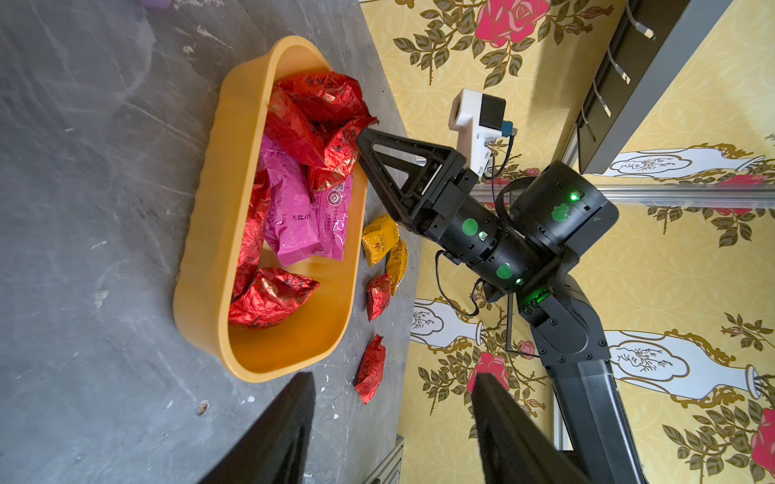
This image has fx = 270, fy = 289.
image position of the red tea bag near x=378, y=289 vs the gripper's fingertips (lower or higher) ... Higher
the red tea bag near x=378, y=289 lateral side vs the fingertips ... Left
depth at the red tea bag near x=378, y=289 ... 481 mm
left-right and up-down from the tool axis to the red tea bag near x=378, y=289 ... 19 mm left / 211 mm down
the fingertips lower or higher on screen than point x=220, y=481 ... Higher
